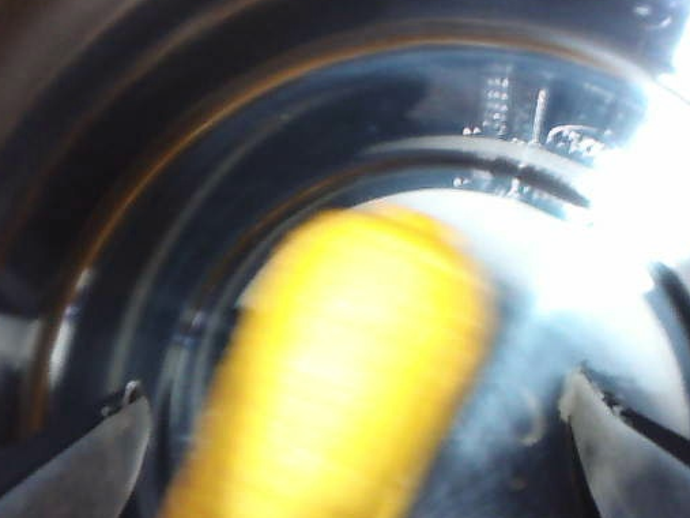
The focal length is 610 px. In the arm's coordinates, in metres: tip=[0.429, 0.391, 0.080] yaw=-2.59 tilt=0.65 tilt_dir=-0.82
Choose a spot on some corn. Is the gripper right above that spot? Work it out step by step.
Corn: at (327, 436)
Going straight down, the gripper lands at: (364, 401)
Gap right in the image ≈ -0.003 m
Gap up in the image ≈ -0.007 m
Image right, in the arm's axes = (cos(yaw), sin(yaw)) = (cos(-2.59), sin(-2.59)) = (-0.852, -0.524)
Image up, in the arm's axes = (-sin(yaw), cos(yaw)) = (0.524, -0.852)
Move = gap right * image right + gap up * image up = -0.003 * (-0.852, -0.524) + (-0.007) * (0.524, -0.852) = (-0.001, 0.008) m
New position = tip + move = (0.429, 0.391) + (-0.001, 0.008) = (0.428, 0.399) m
Length of the move = sqrt((-0.001)^2 + 0.008^2) = 0.008 m
Lined up (within 0.02 m)? 0.008 < 0.02, so yes
